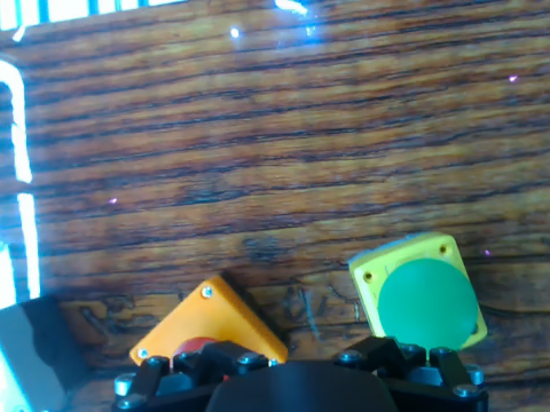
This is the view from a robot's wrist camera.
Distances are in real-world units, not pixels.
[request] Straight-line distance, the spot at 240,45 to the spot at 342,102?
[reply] 9.2 cm
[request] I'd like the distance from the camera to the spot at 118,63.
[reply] 41.8 cm
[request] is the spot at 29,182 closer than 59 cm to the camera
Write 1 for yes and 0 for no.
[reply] 1
